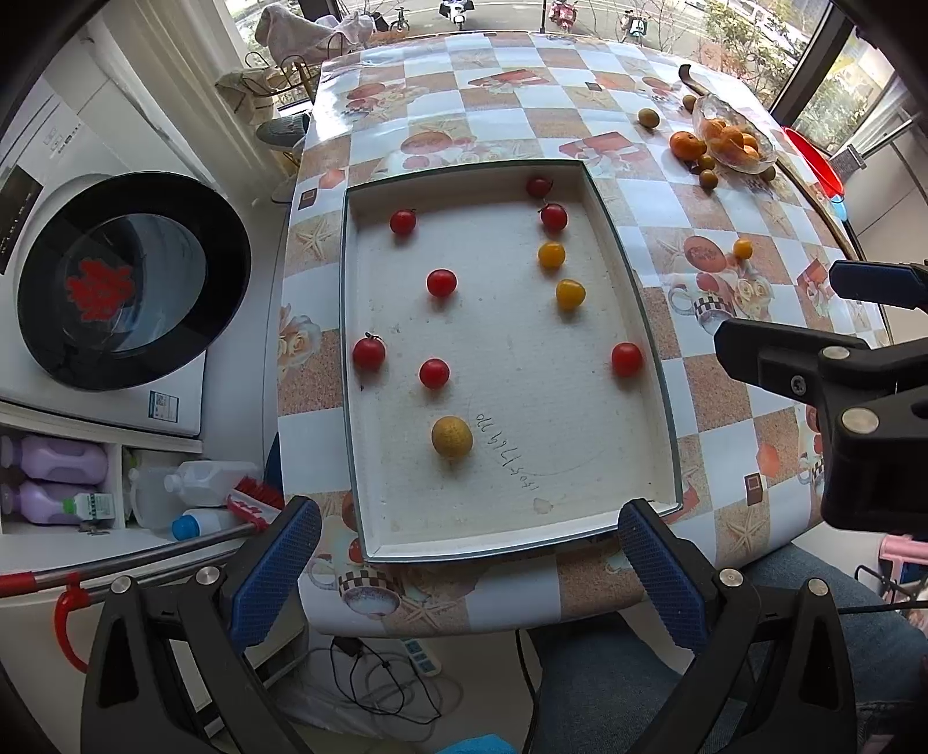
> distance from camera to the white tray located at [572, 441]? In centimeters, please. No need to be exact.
24 cm
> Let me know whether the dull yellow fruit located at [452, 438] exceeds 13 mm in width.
yes
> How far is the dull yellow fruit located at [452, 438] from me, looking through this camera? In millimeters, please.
219 mm
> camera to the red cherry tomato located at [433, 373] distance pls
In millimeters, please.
236 mm
